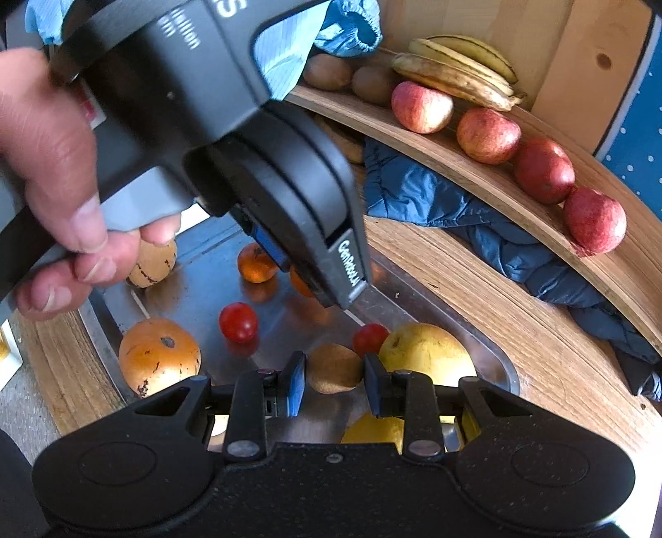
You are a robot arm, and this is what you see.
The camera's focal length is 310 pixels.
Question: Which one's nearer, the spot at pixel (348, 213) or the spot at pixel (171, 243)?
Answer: It looks like the spot at pixel (348, 213) is nearer.

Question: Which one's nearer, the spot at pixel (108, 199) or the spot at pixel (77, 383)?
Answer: It looks like the spot at pixel (108, 199) is nearer.

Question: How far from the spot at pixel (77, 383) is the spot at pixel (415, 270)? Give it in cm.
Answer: Best guess: 27.5 cm.

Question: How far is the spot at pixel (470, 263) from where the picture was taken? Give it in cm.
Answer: 27.7 cm.

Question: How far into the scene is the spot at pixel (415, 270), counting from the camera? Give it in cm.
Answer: About 25.8 cm.

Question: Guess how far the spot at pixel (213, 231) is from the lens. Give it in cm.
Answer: Close to 24.3 cm.

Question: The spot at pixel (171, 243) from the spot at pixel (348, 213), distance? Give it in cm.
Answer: Straight line: 17.3 cm.

